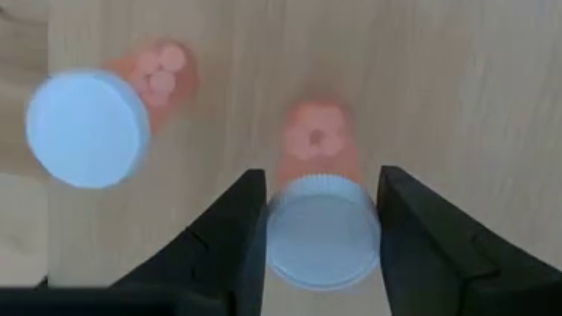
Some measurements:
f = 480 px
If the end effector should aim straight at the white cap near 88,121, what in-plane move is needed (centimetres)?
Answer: 5 cm left, then 2 cm up
